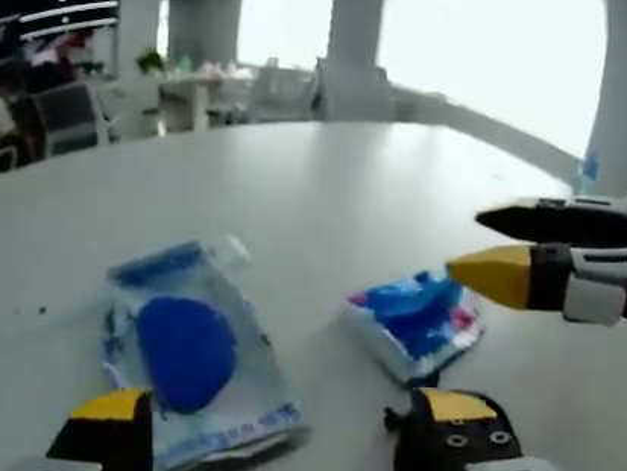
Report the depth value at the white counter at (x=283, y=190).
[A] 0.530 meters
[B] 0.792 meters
[A] 0.530 meters
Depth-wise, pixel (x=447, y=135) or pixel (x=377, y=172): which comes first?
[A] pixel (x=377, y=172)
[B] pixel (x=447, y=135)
[A] pixel (x=377, y=172)
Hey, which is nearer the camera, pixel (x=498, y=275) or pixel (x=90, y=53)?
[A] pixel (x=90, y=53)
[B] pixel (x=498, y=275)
[B] pixel (x=498, y=275)
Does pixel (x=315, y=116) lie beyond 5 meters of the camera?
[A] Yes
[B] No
[B] No
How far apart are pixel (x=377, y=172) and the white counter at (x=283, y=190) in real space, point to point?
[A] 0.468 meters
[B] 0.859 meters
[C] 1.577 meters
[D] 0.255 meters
[D] 0.255 meters
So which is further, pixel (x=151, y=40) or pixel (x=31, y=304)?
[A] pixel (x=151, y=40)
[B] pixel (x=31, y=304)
[A] pixel (x=151, y=40)
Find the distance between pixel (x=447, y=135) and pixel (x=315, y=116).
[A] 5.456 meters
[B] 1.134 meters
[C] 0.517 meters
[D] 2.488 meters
[B] 1.134 meters
